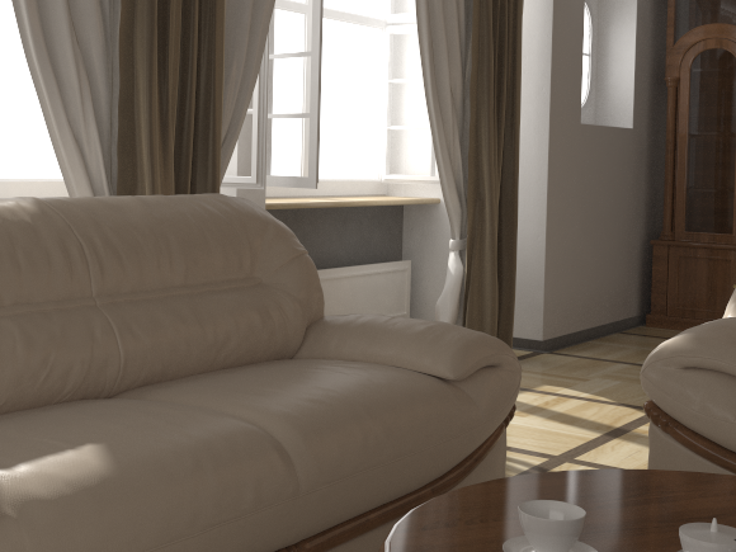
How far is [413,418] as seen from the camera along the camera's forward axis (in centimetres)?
271

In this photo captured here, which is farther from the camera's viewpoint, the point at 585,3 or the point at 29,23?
the point at 585,3

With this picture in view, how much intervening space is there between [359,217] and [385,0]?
131 centimetres

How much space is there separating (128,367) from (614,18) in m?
5.25

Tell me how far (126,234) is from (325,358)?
694 millimetres

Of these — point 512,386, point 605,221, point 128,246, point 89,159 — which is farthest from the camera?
point 605,221

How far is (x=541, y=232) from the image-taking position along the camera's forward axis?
614cm

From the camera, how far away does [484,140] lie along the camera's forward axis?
5.59m

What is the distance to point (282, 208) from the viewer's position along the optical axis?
5.25 metres

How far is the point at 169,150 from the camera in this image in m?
3.73

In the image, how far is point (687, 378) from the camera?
10.4 feet

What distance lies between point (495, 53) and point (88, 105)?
268 cm

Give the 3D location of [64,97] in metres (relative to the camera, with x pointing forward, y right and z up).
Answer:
(3.51, -0.97, 0.57)

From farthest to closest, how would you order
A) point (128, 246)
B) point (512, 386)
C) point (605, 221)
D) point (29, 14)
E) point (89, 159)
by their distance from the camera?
1. point (605, 221)
2. point (89, 159)
3. point (29, 14)
4. point (512, 386)
5. point (128, 246)

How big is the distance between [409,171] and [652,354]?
11.4 feet

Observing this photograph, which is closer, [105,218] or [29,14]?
[105,218]

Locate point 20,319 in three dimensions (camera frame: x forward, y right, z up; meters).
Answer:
(2.42, -0.76, -0.09)

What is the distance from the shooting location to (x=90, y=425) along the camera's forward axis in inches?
85.9

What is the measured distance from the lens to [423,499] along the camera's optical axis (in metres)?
2.80

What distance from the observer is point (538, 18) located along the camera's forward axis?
19.8 ft

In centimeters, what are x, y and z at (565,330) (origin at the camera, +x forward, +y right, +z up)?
(642, 110, -30)

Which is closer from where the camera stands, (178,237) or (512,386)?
(178,237)

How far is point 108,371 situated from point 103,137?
1.33 m
